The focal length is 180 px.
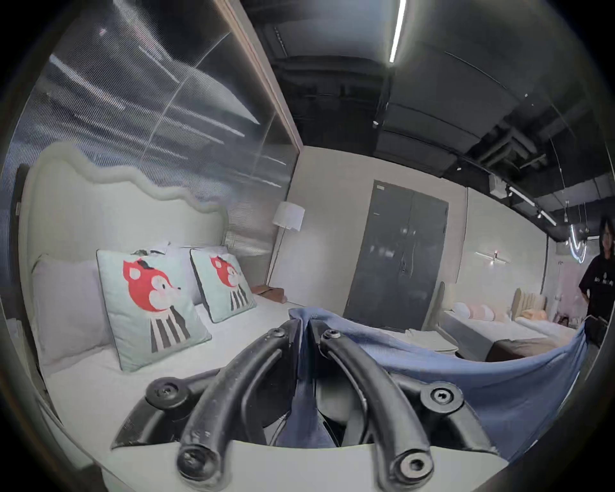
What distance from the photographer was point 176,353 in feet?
1.535

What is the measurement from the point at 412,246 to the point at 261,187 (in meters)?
2.471

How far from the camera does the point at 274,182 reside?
8.016ft

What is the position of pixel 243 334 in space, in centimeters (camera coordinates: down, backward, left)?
(43.2, -78.2, 31.3)

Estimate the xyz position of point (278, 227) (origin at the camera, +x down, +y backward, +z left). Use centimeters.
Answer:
(-29.7, -293.7, 48.7)

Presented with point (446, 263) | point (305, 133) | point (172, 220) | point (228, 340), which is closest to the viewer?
point (228, 340)

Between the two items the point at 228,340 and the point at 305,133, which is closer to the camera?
the point at 228,340

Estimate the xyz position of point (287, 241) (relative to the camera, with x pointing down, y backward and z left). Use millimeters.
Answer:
(-73, -3014, 336)

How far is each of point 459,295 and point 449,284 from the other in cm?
28.0

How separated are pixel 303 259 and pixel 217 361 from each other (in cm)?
244.9

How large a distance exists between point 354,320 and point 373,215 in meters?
1.762

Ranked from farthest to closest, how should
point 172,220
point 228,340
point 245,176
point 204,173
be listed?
point 245,176 → point 204,173 → point 172,220 → point 228,340

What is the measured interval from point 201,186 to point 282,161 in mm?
1619

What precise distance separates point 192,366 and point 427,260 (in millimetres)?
3243

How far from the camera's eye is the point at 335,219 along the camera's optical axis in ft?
9.558

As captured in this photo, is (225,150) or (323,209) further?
(323,209)

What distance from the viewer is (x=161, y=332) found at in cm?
43.4

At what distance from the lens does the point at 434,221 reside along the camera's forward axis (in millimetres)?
2627

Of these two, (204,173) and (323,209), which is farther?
(323,209)

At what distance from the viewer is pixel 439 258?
2585 millimetres

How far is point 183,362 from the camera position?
0.446m

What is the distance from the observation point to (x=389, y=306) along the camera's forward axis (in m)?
2.703

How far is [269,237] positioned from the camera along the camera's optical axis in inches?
104.87
